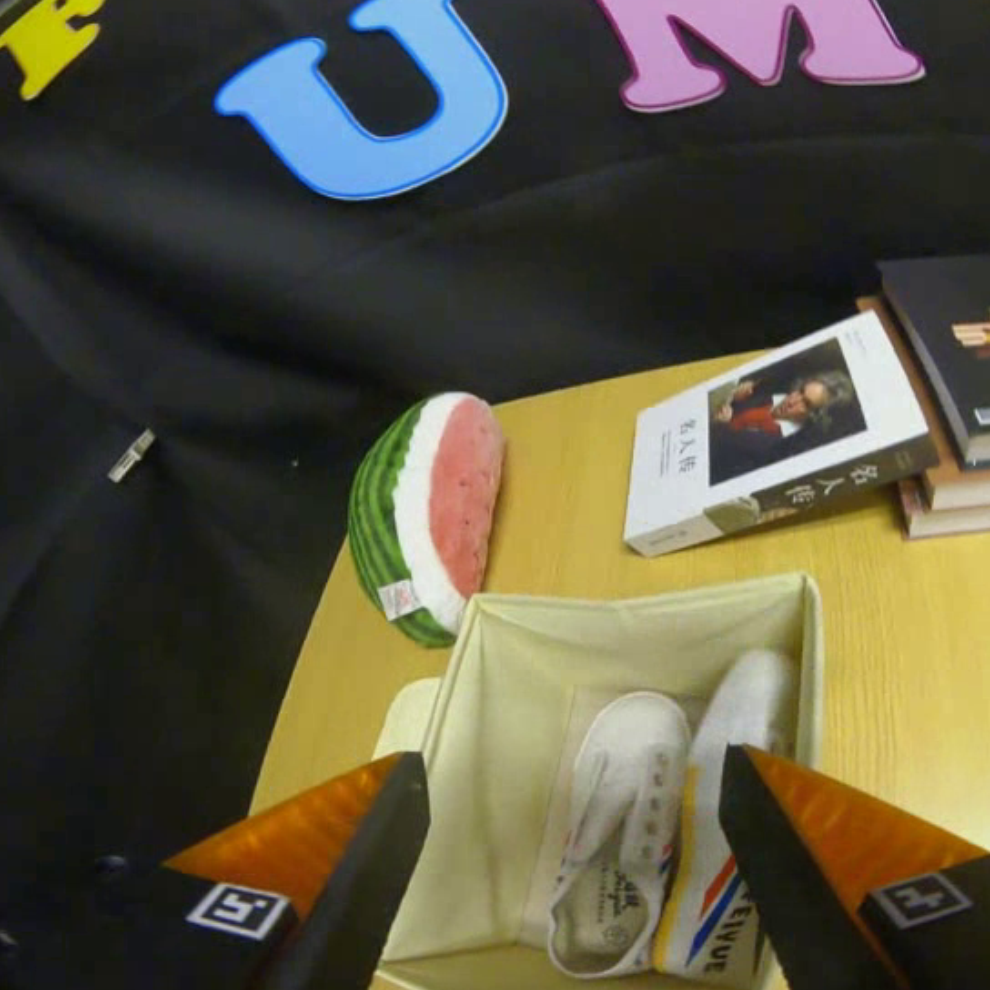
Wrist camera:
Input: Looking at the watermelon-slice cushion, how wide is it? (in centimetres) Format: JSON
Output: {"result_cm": 14.8}
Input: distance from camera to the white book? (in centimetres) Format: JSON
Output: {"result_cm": 45.1}
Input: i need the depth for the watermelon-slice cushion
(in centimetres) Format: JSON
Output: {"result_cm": 52.7}
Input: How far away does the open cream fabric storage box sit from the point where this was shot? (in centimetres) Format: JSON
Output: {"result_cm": 39.0}
